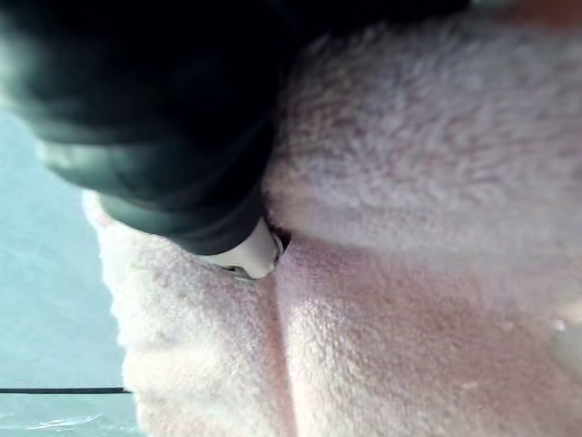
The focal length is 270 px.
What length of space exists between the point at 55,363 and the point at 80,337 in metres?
0.042

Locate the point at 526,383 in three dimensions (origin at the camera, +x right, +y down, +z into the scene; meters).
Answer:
(0.088, 0.056, 0.098)

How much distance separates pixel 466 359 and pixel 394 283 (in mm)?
39

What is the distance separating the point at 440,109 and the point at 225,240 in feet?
0.231

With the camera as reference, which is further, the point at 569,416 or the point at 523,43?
the point at 569,416

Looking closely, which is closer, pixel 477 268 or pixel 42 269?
pixel 477 268

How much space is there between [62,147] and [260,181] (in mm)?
50

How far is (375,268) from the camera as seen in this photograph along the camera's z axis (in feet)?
0.318

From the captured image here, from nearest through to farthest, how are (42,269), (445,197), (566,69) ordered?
1. (566,69)
2. (445,197)
3. (42,269)

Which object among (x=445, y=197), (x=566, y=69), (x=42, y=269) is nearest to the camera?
(x=566, y=69)

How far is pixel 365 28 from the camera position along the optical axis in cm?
6.4

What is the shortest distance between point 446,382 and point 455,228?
0.189ft

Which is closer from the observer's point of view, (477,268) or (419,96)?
(419,96)

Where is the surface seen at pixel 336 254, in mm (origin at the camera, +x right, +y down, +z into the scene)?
(18, 9, 96)

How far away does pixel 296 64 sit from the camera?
7.2 centimetres

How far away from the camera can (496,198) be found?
77 mm

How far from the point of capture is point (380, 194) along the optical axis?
89 mm

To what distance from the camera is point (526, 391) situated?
0.324 feet

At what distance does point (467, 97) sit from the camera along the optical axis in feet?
0.229

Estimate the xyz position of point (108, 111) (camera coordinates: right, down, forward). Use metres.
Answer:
(-0.029, -0.019, 0.046)

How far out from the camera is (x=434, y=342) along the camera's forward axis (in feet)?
0.327

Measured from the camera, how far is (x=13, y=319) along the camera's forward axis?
0.236 meters
